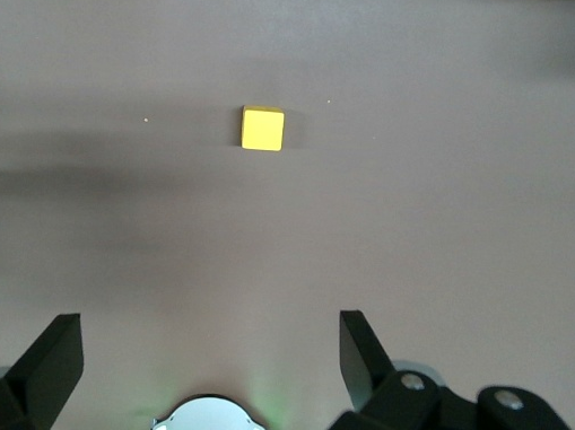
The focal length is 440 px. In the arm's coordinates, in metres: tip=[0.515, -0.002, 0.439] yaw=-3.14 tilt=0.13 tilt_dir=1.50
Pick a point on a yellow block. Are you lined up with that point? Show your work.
Yellow block: pixel (263, 129)
Where the gripper would land: (231, 124)
Error right in the picture ≈ 0.042 m
Error up in the picture ≈ 0.002 m
Picture right, in the arm's axes = (cos(yaw), sin(yaw)) = (cos(-3.14), sin(-3.14)) = (-1.000, -0.002)
Picture up, in the arm's axes = (-sin(yaw), cos(yaw)) = (0.002, -1.000)
Move = error right × picture right + error up × picture up = 0.042 × (-1.000, -0.002) + 0.002 × (0.002, -1.000) = (-0.042, -0.002) m
New position = tip + move = (0.515, -0.002) + (-0.042, -0.002) = (0.473, -0.004) m
Distance to move = √((-0.042)² + (-0.002)²) = 0.042 m
Lined up (within 0.02 m)? 0.042 ≥ 0.02, so no
